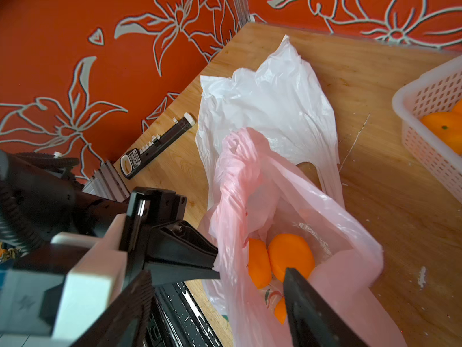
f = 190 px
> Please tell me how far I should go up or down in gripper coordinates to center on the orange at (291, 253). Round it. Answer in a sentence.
The up/down move of the end effector in its own frame that lines it up with the orange at (291, 253) is 17 centimetres down.
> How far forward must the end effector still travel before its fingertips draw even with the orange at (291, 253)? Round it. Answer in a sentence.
The approach-axis offset between the TCP and the orange at (291, 253) is 16 centimetres.
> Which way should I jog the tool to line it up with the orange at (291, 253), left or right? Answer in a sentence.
To line up with the orange at (291, 253), the gripper must shift right.
